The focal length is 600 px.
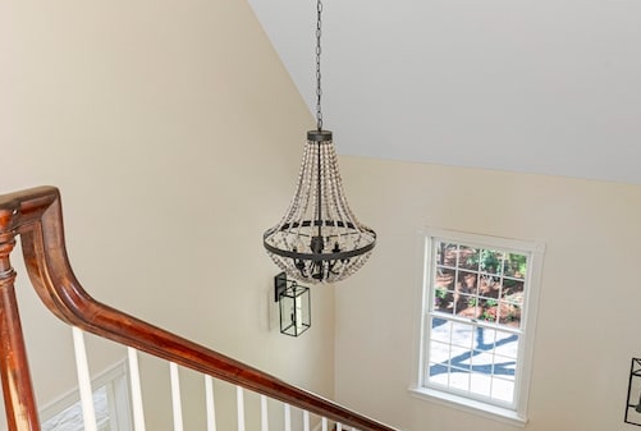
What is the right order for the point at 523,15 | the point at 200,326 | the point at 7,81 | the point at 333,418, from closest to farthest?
the point at 333,418 < the point at 7,81 < the point at 523,15 < the point at 200,326

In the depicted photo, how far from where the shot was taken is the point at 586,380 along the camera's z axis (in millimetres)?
5007

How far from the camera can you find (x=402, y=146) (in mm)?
5188

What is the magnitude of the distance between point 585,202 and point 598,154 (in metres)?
0.49

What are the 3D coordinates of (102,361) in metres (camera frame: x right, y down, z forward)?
(-1.24, 0.83, 3.39)

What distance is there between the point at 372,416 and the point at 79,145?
4.38m

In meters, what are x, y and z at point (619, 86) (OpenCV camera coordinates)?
(1.87, -0.81, 3.75)

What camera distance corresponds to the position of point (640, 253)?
4600 mm

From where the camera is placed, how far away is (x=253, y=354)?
16.2 feet

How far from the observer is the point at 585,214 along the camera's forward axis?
15.6ft

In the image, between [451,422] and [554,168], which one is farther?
[451,422]

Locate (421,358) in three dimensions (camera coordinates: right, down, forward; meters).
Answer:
(0.99, 1.41, 5.84)

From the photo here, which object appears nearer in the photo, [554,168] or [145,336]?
[145,336]

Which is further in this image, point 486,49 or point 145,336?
point 486,49

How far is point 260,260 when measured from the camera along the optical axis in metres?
4.88

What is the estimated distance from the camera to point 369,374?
6157 millimetres

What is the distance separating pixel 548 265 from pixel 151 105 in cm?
341

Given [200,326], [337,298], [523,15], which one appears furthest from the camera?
[337,298]

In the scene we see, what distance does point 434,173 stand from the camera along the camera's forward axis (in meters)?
5.26

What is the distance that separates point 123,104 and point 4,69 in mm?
730

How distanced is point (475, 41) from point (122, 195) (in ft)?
7.78

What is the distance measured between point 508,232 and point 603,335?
112cm

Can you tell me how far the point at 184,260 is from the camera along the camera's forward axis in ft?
13.1
